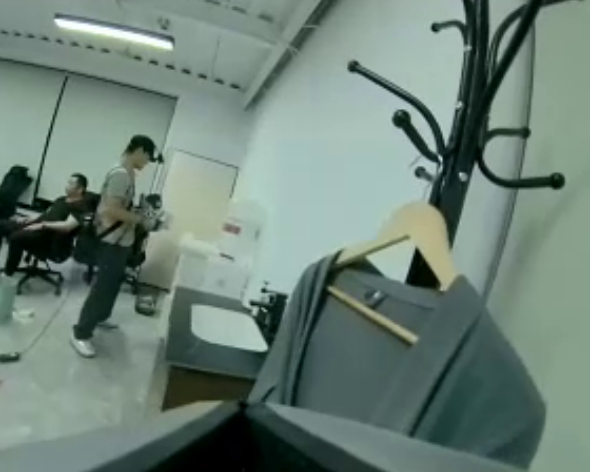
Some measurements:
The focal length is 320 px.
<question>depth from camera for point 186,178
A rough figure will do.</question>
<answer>155 inches.</answer>
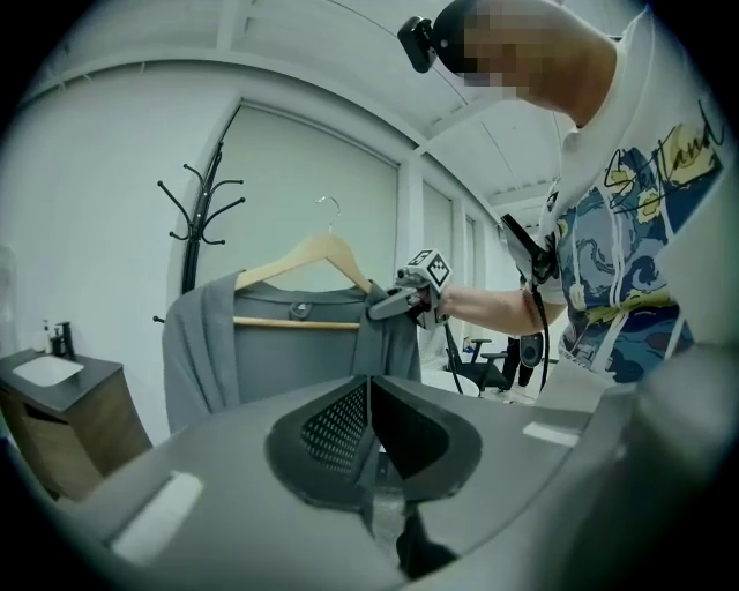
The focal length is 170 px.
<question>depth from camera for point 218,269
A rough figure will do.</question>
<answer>31 inches.</answer>
